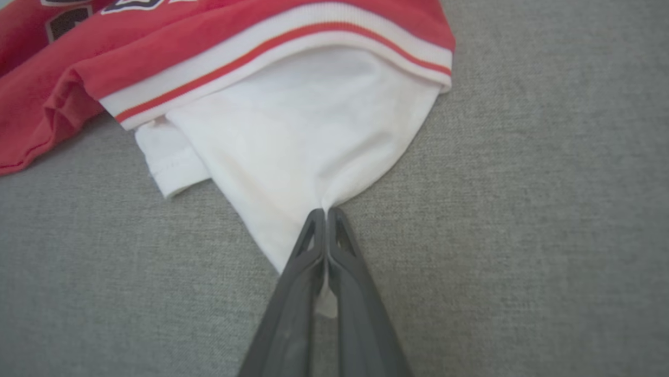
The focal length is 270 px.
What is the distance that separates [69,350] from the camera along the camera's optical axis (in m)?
0.111

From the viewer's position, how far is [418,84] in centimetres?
12.2

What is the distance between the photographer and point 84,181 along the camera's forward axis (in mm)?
146

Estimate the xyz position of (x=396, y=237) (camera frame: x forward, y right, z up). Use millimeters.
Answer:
(101, 24, -19)

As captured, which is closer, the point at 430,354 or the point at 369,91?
the point at 430,354

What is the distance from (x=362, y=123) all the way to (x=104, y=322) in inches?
5.70

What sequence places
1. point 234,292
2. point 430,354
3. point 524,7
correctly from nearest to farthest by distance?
1. point 430,354
2. point 234,292
3. point 524,7

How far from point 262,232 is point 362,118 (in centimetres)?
6.4

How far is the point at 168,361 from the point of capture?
0.331ft

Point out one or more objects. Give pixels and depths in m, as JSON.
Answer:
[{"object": "white sleeve", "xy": [308, 140], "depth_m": 0.120}]

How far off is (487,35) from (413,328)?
0.429 feet

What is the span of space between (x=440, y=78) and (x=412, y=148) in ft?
0.110

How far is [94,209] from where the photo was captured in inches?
5.30

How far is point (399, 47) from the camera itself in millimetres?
115

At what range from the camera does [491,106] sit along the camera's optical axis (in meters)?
0.112

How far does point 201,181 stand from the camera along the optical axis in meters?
0.126

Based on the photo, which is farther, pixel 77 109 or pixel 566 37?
pixel 77 109

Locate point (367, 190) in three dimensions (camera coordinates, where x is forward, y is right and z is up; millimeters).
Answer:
(114, 14, -1)
